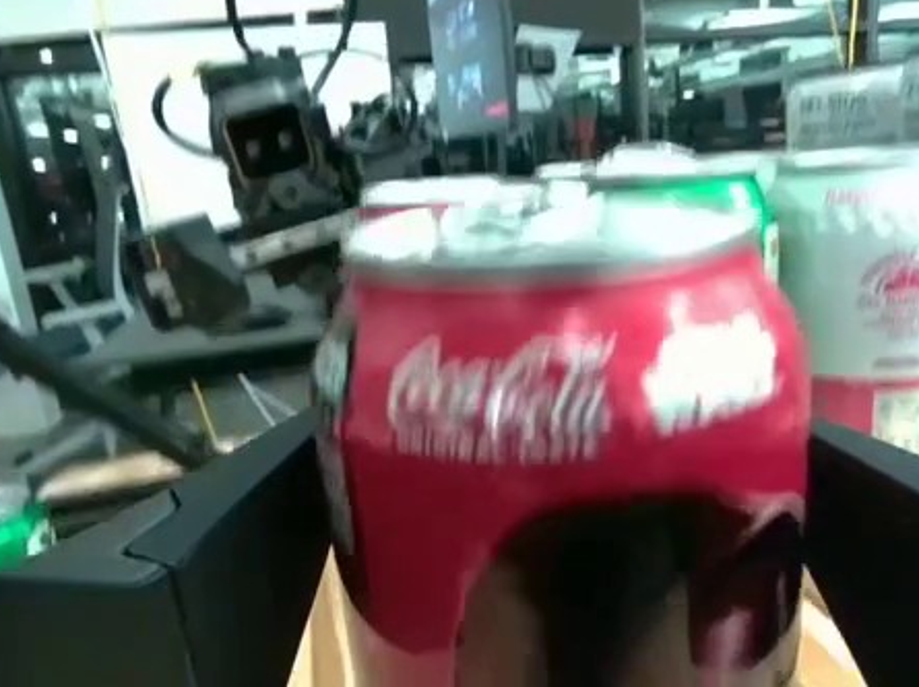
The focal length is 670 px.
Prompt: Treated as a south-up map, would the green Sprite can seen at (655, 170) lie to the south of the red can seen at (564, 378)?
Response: yes

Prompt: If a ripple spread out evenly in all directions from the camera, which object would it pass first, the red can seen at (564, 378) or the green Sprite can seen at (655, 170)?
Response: the red can

